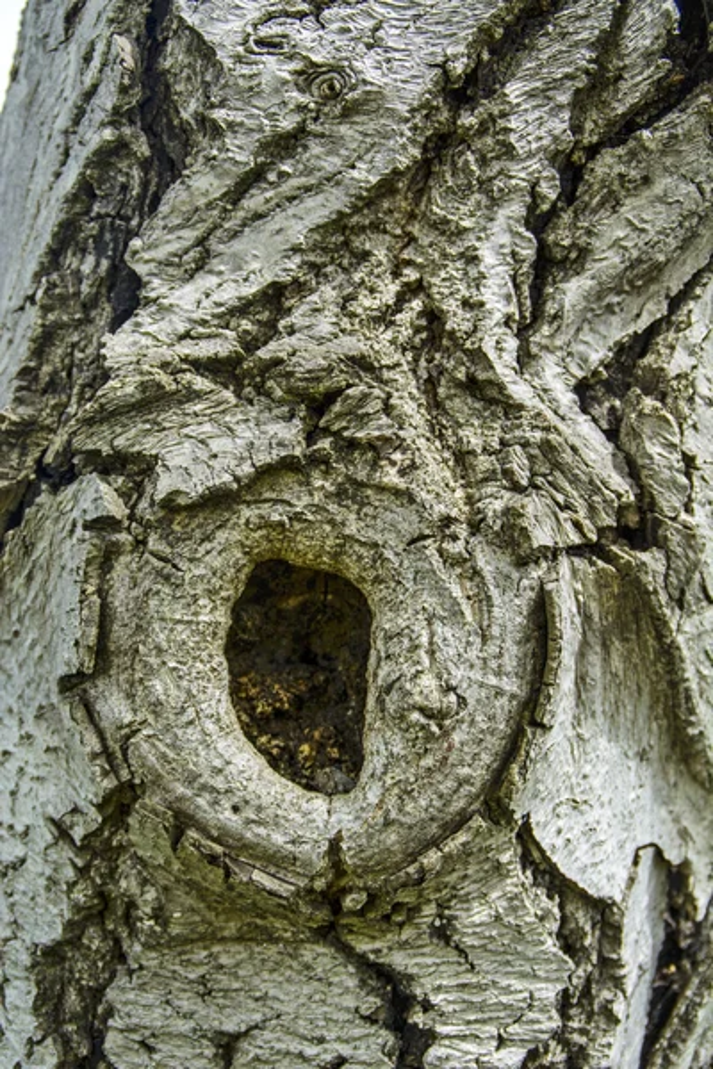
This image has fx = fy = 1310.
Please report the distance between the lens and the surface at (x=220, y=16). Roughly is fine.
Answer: 569 mm
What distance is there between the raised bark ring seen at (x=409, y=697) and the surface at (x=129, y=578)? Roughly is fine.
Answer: 123 mm
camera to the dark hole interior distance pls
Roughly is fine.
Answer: 577 mm
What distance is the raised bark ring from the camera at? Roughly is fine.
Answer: 519 mm
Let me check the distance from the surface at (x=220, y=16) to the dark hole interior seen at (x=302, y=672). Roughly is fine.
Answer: 288 mm
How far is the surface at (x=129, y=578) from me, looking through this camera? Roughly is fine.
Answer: 530 mm
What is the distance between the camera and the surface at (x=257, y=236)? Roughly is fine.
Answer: 553 mm
